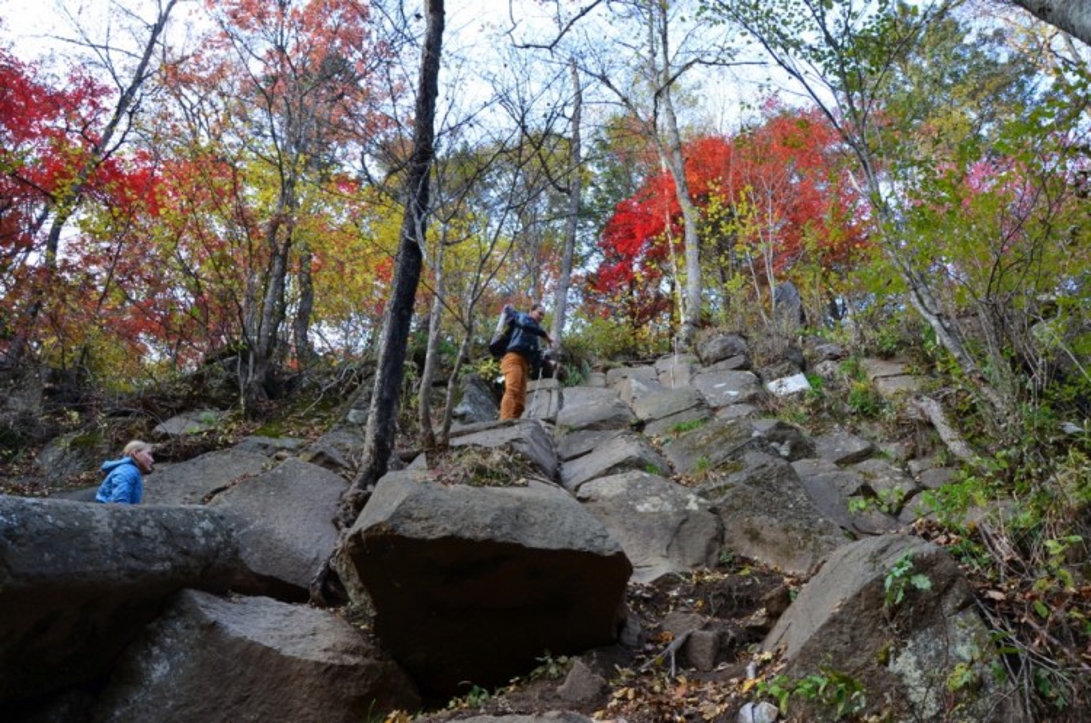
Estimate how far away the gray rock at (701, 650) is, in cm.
447.7
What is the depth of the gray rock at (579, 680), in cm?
416.0
